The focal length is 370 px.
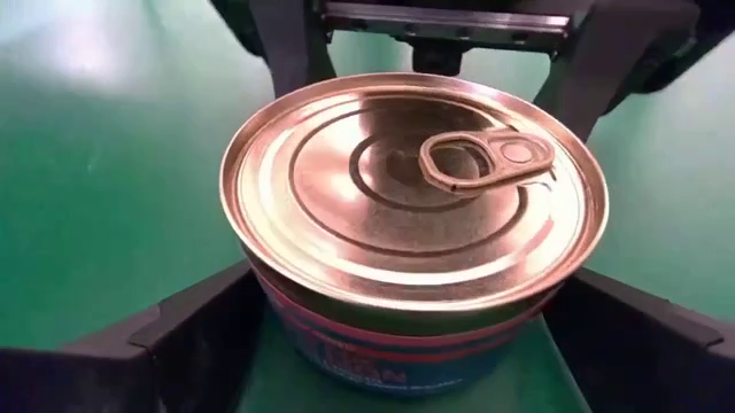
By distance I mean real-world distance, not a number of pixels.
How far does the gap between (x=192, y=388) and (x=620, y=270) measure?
12.7cm

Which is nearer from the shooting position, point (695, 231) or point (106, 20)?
point (695, 231)

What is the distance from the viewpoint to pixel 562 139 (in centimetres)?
9.4

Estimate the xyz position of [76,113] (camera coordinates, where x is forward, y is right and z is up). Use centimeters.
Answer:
(17.5, -14.0, 4.6)

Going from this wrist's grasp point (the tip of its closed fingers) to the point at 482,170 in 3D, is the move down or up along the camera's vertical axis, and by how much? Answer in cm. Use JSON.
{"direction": "up", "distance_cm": 2.8}

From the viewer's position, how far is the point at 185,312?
0.070 meters

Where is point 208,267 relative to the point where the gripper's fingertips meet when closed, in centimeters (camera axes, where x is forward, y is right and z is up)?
(0.8, -6.1, 0.1)

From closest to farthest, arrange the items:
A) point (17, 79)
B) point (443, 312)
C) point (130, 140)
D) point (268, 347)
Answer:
1. point (443, 312)
2. point (268, 347)
3. point (130, 140)
4. point (17, 79)

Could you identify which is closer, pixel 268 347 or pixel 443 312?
pixel 443 312

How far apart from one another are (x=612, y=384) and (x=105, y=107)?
22.3 cm

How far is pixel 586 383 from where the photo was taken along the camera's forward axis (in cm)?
8.3

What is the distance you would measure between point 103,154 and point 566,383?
18.7 cm

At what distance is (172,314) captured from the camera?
6.9 centimetres

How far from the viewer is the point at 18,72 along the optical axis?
0.649ft

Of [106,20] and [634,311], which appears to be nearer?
[634,311]

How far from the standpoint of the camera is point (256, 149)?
9.0cm

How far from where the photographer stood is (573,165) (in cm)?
8.9

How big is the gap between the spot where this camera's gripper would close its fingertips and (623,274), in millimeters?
73

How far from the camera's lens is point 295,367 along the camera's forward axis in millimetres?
98

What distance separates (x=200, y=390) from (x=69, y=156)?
5.34 inches

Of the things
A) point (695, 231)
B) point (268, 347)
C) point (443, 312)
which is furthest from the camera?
point (695, 231)

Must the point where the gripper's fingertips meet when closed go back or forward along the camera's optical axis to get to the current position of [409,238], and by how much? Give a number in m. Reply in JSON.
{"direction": "back", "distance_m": 0.036}

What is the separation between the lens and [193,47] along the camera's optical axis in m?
0.224

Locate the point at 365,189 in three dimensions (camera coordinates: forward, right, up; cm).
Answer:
(8.3, -0.1, 0.4)

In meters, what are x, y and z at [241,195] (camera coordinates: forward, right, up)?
(0.080, -0.028, 0.003)

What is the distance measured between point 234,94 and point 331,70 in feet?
0.238

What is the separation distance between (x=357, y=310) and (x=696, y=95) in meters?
0.236
